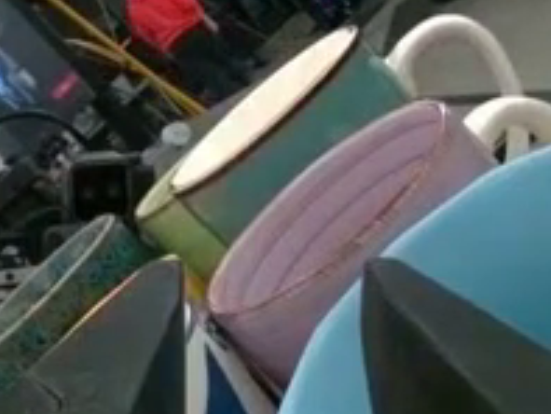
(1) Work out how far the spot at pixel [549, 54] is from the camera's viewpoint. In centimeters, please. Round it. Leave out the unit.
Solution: 382
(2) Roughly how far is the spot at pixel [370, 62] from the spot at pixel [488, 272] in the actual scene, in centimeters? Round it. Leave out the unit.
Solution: 14
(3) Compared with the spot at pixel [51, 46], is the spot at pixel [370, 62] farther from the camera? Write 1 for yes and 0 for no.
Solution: 0
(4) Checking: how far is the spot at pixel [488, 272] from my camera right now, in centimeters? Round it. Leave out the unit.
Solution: 20
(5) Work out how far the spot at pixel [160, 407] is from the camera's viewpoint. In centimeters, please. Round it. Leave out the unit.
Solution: 8
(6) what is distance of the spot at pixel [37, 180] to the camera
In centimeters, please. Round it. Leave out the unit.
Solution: 73
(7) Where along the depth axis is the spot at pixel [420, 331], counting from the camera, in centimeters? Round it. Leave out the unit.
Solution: 9
